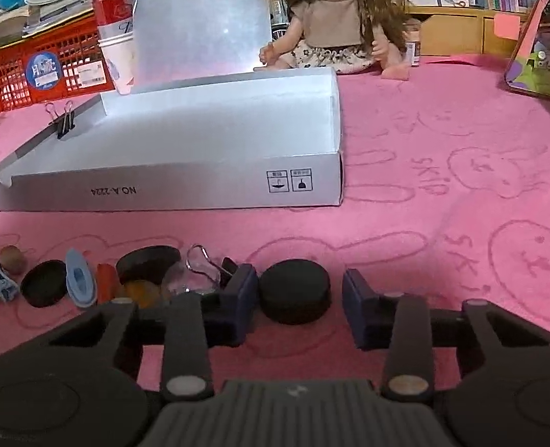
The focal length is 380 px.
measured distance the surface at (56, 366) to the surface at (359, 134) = 309 mm.
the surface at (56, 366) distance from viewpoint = 59 mm.
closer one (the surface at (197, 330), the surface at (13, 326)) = The surface at (197, 330).
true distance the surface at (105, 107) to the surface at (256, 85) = 205 mm.
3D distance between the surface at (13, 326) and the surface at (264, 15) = 526 mm.
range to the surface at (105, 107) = 447 mm.
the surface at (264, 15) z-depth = 518 mm.
